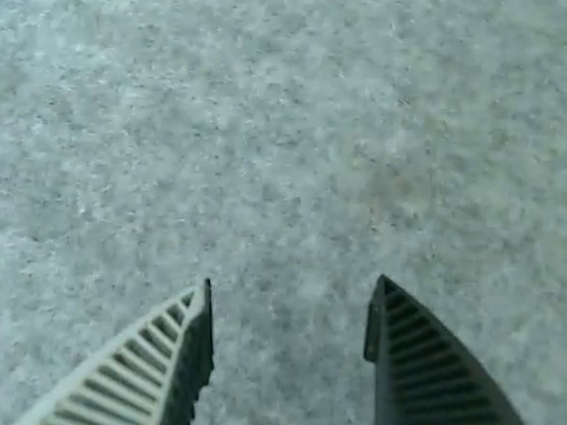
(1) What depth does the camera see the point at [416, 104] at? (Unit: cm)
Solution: 18.1 cm
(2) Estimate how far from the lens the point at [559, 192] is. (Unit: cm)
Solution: 17.9 cm
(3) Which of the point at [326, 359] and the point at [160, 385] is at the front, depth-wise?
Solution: the point at [160, 385]
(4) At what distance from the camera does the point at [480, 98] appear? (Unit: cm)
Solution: 18.3 cm
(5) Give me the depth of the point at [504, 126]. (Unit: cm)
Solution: 18.2 cm
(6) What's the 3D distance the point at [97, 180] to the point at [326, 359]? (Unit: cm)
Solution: 8.3 cm
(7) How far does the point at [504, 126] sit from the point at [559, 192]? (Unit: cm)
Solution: 2.6 cm
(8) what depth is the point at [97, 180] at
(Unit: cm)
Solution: 16.7 cm
